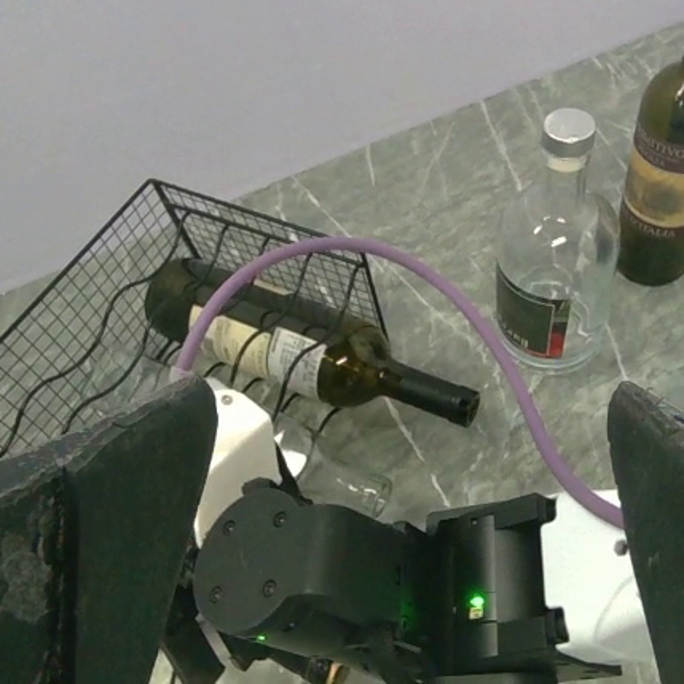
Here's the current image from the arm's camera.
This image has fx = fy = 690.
How far are you from the wine bottle at 302,345? Measure from the fingertips. Tell me briefly.

39.1 centimeters, roughly.

